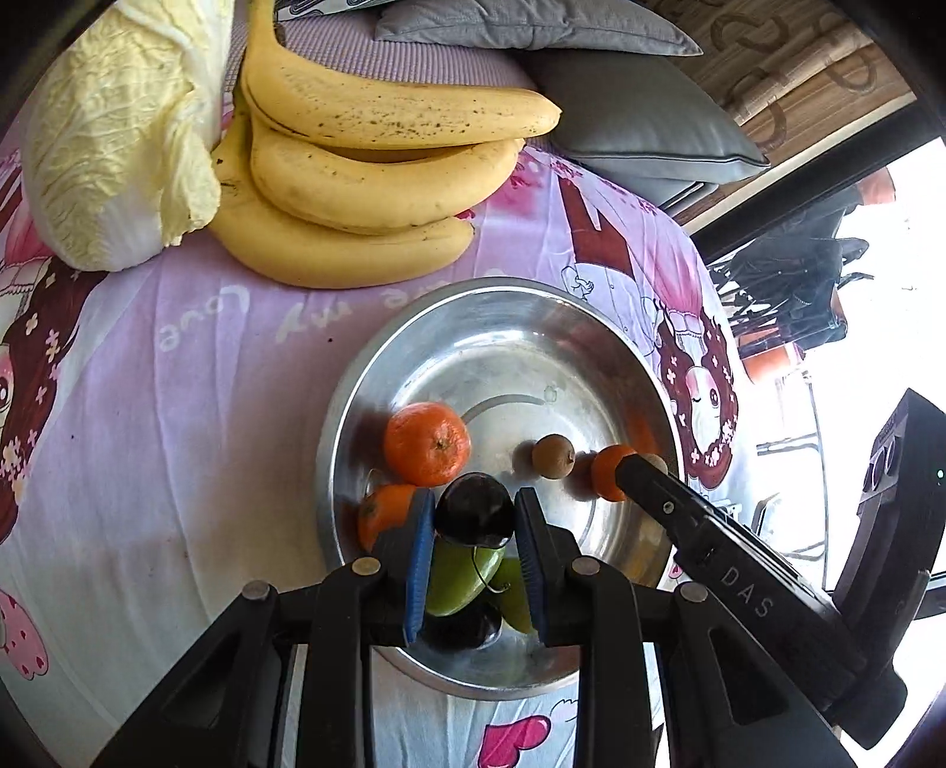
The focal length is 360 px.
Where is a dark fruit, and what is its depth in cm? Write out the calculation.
Location: (473, 511)
Opposite edges: (469, 546), (483, 473)
Size in the image = sqrt((483 - 469)^2 + (546 - 473)^2) = 74 px
Actual size ≈ 2.5 cm
Distance from the camera = focal length * actual size / size in the image = 360 * 2.5 / 74 = 12.2 cm
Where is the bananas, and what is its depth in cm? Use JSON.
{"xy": [367, 178], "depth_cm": 14.0}
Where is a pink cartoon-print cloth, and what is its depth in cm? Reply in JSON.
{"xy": [178, 367], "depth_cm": 13.5}
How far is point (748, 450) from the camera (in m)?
0.34
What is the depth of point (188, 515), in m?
0.12
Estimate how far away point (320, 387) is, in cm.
16.9
